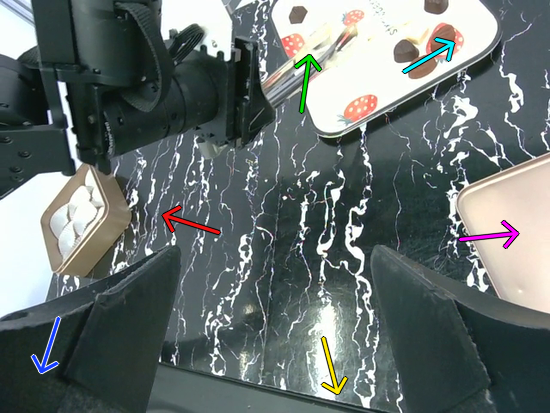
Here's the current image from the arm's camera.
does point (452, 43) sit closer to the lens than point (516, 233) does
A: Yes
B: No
B
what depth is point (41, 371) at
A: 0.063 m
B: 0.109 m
A
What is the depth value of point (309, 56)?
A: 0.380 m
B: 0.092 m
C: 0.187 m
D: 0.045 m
A
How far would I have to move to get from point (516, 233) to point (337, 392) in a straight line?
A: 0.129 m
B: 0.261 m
B
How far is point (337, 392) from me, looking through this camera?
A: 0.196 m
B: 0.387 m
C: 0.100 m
B
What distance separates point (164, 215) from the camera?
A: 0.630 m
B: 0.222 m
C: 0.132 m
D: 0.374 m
A
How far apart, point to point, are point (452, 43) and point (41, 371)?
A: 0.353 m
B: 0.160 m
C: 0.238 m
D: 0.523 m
D
